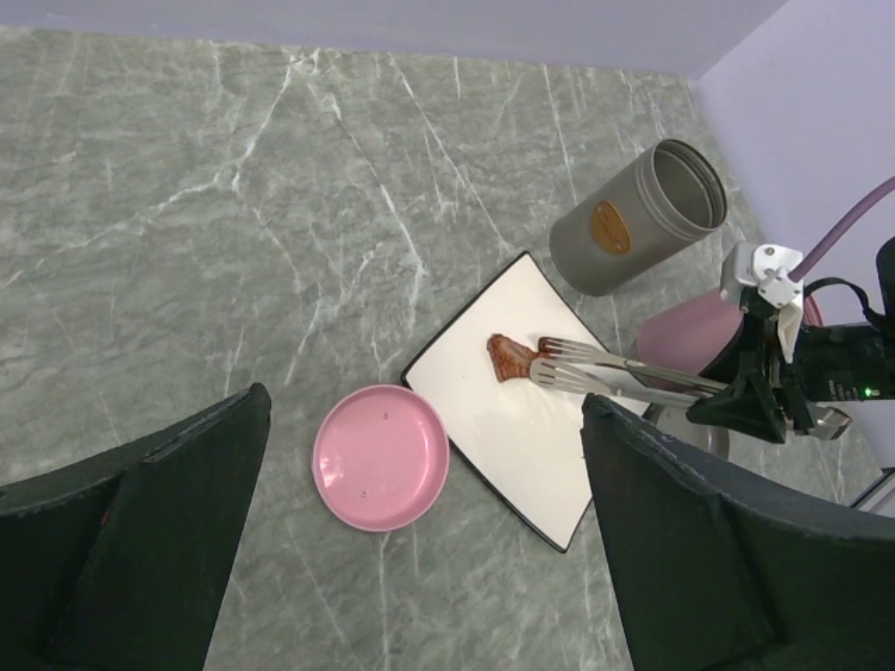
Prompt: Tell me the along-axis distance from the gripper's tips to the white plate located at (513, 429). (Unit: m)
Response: About 0.180 metres.

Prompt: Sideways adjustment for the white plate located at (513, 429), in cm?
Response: Right: 6.7 centimetres.

